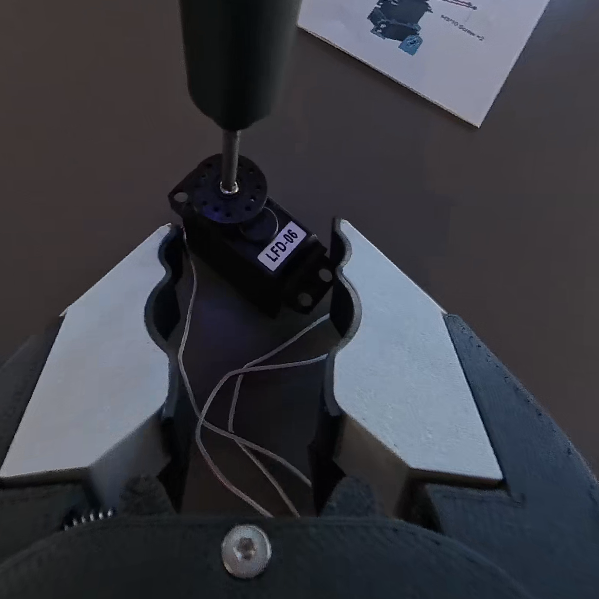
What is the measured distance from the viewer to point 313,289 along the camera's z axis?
4.83 inches

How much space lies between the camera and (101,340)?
0.084 meters

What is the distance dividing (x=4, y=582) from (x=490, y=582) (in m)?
0.056

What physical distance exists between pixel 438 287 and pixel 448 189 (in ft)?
0.141

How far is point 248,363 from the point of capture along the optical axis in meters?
0.145

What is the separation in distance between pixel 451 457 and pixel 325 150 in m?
0.132

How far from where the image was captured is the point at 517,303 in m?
0.169

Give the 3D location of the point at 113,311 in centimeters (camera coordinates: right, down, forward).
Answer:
(-4.3, 0.3, 9.1)

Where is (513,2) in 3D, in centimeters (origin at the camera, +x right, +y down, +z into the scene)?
(10.4, -14.7, 20.3)

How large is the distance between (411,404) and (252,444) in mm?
78

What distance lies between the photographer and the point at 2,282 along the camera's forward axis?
0.135 m

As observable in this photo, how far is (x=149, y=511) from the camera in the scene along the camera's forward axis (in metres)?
0.058

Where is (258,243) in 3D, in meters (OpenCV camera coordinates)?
(-0.012, -0.016, 0.113)

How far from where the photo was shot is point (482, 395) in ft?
0.260

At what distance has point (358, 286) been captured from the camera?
4.04 inches

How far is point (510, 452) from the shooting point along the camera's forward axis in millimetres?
71
